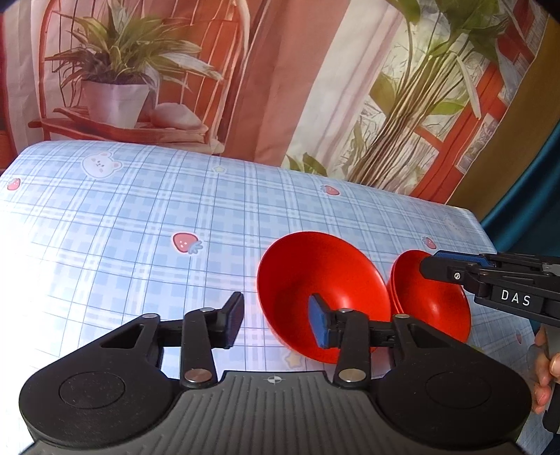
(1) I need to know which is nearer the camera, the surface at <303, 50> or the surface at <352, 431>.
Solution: surface at <352, 431>
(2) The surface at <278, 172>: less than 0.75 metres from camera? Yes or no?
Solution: yes
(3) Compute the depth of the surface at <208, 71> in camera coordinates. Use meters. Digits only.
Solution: 0.319
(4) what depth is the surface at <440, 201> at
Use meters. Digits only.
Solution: 0.490
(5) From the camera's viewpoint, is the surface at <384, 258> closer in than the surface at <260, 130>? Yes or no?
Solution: yes
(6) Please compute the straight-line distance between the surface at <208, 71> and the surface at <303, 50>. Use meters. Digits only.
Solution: 0.139
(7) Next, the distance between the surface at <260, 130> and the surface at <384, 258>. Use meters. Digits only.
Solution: 0.278
